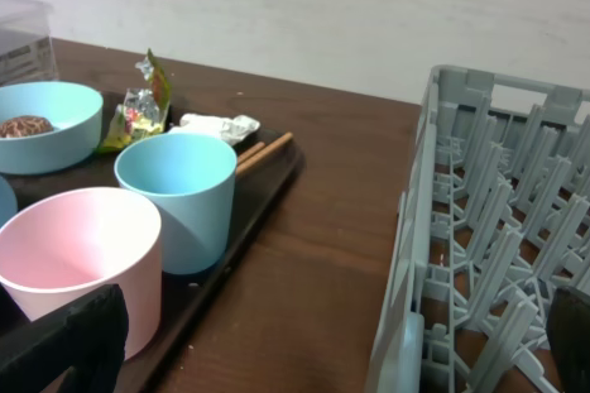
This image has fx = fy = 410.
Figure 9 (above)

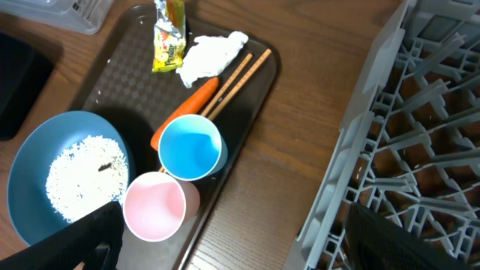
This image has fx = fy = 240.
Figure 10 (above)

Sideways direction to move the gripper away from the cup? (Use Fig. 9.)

Right.

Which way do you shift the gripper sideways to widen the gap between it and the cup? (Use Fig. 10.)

Right.

